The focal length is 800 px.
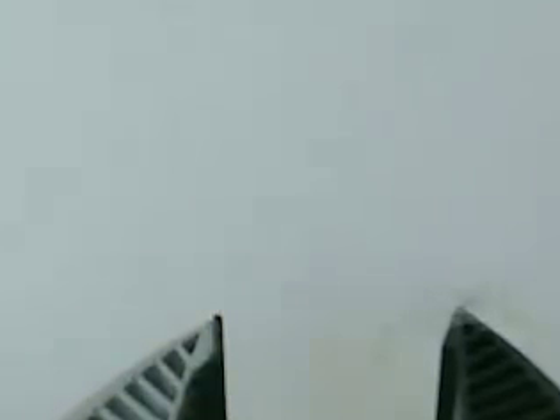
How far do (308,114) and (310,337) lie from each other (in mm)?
127

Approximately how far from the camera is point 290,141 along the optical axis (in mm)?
373

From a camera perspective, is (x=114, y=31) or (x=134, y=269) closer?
(x=114, y=31)

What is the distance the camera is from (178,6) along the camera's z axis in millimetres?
340

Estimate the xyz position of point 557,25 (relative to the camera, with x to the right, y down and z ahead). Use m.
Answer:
(0.124, -0.082, 0.354)

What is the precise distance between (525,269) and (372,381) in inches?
4.11

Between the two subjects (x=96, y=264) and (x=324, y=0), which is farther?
(x=96, y=264)

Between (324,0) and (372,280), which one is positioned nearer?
(324,0)

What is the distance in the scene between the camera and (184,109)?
36.3 cm

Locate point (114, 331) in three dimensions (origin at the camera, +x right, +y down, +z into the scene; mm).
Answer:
(-85, 63, 420)

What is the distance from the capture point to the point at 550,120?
37.5cm

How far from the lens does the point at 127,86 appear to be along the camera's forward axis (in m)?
0.36

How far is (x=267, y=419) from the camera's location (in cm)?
45.4

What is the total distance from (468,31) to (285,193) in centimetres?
11.3

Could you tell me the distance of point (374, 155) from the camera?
0.38 meters

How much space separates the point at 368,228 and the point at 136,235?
11.4 cm

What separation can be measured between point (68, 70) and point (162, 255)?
0.334 ft

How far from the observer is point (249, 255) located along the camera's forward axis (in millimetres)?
402

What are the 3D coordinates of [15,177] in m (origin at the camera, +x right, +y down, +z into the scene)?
(-0.122, -0.015, 0.375)

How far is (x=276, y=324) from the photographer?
0.42m

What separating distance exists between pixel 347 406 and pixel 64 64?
0.788ft
